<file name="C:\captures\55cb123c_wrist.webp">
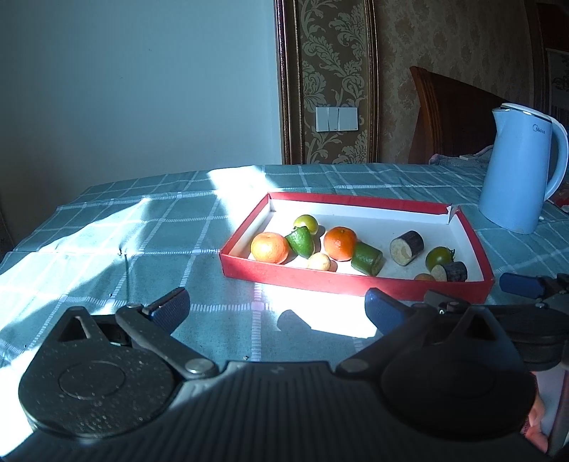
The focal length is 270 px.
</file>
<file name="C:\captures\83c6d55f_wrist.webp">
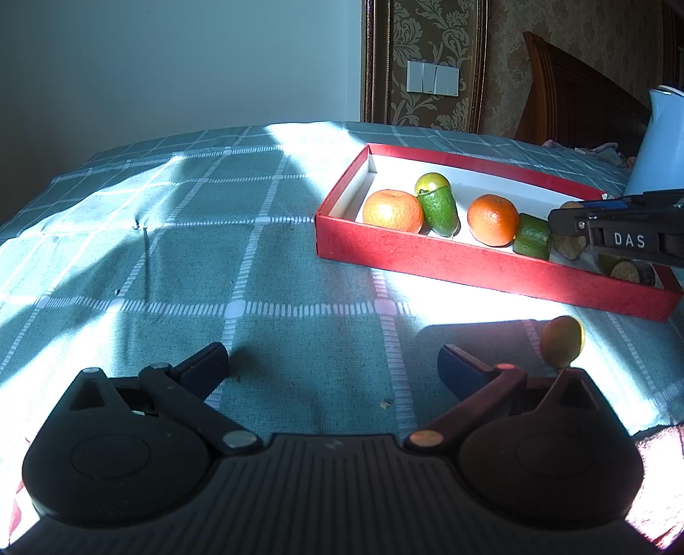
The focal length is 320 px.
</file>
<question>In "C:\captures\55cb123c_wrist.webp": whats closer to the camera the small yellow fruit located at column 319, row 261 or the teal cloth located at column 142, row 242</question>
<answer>the small yellow fruit</answer>
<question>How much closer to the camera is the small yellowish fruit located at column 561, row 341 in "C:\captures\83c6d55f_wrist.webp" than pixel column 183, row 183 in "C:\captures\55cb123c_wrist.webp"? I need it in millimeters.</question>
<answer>477 millimeters</answer>
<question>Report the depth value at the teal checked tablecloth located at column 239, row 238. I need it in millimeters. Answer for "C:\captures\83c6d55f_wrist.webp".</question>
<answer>244 millimeters</answer>
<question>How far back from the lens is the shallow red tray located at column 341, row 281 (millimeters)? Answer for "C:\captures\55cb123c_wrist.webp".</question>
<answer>258 millimeters</answer>
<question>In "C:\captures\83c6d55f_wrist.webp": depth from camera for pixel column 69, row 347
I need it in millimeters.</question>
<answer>149 millimeters</answer>
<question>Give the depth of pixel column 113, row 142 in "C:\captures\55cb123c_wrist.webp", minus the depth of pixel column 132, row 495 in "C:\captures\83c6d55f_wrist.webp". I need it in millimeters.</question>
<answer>737 millimeters</answer>
